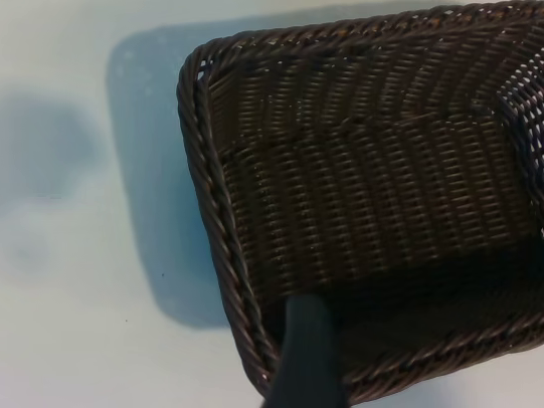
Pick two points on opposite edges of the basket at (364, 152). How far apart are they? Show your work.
Physical size ≈ 19.8 cm
Edges: (356, 20), (404, 388)
Size in pixels = √((404 − 356)² + (388 − 20)²) = 371 px
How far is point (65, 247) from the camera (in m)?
0.319
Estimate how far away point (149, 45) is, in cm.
37.2
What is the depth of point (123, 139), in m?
0.348
